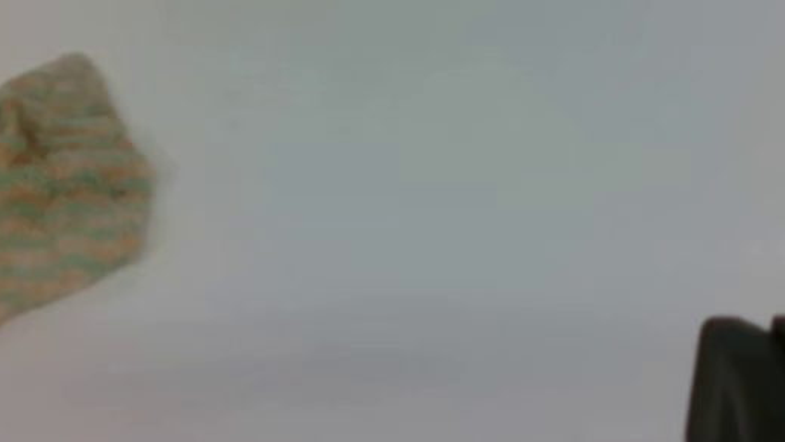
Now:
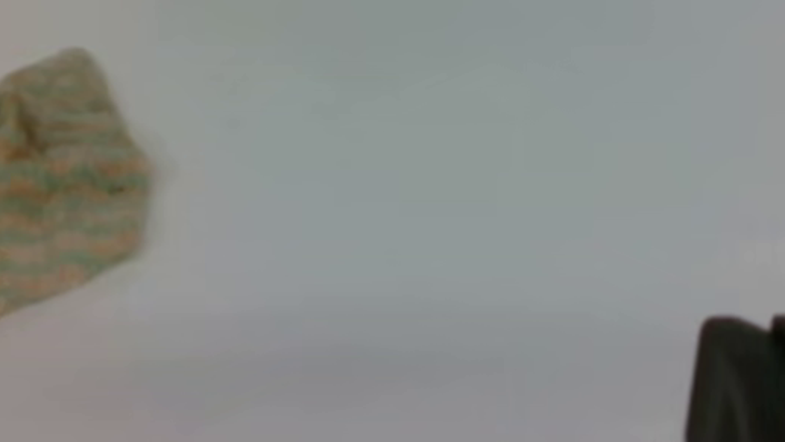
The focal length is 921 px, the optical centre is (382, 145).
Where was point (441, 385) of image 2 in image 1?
[445, 383]
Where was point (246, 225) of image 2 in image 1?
[248, 227]
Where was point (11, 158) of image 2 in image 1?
[12, 164]
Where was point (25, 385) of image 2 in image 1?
[29, 389]
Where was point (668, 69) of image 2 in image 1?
[669, 65]
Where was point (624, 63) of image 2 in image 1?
[625, 59]
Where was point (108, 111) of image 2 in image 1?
[108, 115]
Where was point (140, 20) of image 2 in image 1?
[140, 25]
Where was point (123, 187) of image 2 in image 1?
[125, 191]
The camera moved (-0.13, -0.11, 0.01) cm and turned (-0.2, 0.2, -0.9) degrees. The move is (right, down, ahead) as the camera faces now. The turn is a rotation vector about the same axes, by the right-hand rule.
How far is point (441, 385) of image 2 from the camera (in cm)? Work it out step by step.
Same point in image 1: (445, 383)
Lens distortion: small
Corrected for the turn = (445, 383) rotated by (0.2, -0.2, 0.9) degrees = (438, 380)
Shift in y = 380 − 385 = -5 px, too small to triangulate
Depth by eye ≈ 32.6 cm
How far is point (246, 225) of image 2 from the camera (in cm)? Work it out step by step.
Same point in image 1: (248, 227)
Lens distortion: small
Corrected for the turn = (248, 227) rotated by (0.2, -0.2, 0.9) degrees = (244, 222)
Shift in y = 222 − 225 = -3 px, too small to triangulate
Depth by eye ≈ 37.1 cm
